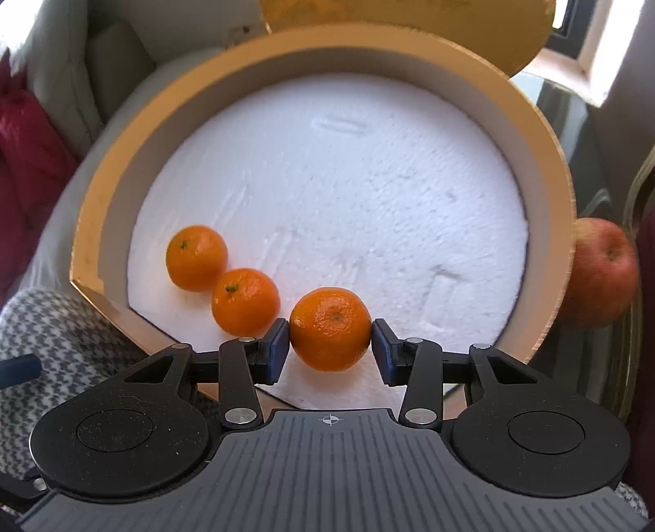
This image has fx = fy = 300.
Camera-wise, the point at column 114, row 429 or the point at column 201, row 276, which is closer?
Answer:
The point at column 114, row 429 sits closer.
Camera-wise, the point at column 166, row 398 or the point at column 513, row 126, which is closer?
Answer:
the point at column 166, row 398
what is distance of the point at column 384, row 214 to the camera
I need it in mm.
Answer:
Around 223 mm.
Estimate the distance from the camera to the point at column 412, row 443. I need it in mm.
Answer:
Maybe 51 mm.
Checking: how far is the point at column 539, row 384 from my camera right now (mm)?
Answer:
About 63 mm.
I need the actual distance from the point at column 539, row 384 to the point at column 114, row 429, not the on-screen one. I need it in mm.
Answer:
It's about 102 mm.
